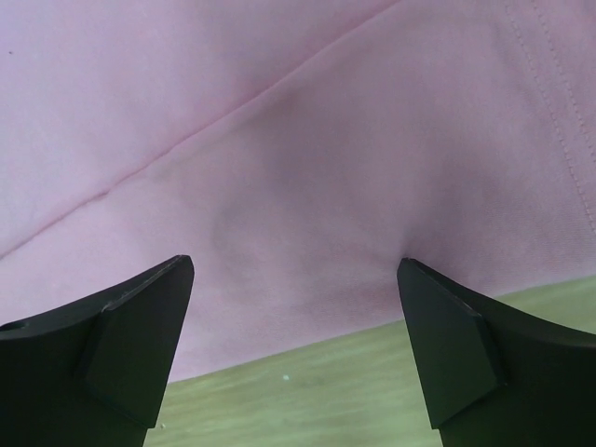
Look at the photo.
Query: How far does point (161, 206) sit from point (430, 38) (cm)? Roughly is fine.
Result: approximately 14 cm
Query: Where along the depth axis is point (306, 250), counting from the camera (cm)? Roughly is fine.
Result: approximately 16 cm
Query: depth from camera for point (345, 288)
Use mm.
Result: approximately 165 mm
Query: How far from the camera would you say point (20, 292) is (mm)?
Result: approximately 238 mm
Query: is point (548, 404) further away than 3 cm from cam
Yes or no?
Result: yes
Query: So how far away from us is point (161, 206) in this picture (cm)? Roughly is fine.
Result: approximately 18 cm
